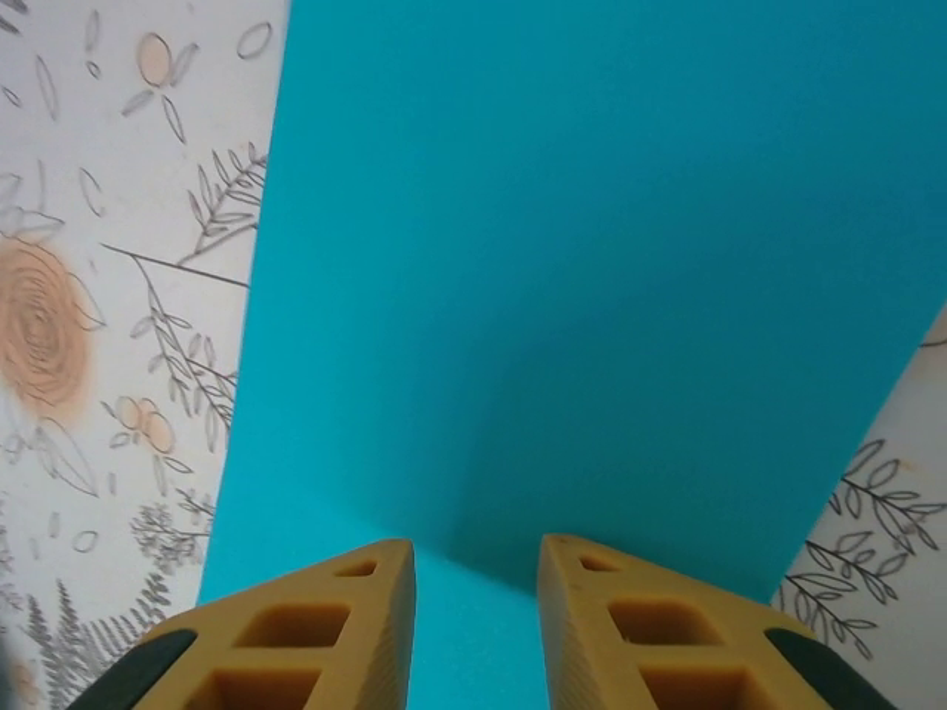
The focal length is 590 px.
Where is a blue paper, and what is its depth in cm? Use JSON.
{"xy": [600, 274], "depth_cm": 8.1}
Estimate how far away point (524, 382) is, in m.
0.089
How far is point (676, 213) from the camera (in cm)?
7.6
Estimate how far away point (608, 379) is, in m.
0.084
